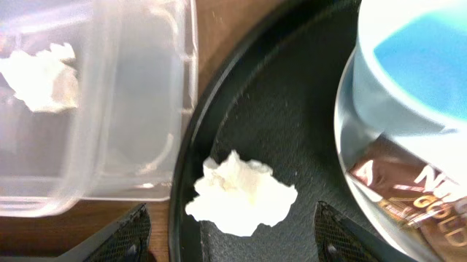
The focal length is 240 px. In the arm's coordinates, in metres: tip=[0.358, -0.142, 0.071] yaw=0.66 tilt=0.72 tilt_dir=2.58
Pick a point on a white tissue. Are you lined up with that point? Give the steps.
White tissue: at (244, 199)
Where the gripper would land if lowered straight down: (254, 205)
Error right in the image ≈ -0.007 m
Error up in the image ≈ 0.003 m
Image right, in the arm's axes = (cos(yaw), sin(yaw)) = (cos(0.66), sin(0.66)) = (0.790, 0.613)
Image up, in the arm's axes = (-sin(yaw), cos(yaw)) = (-0.613, 0.790)
Move = error right × image right + error up × image up = -0.007 × (0.790, 0.613) + 0.003 × (-0.613, 0.790) = (-0.007, -0.002) m
New position = tip + move = (0.358, -0.142) + (-0.007, -0.002) = (0.351, -0.144) m
Distance to move = √((-0.007)² + (-0.002)²) = 0.007 m
Lined up (within 0.02 m)? 0.007 < 0.02, so yes
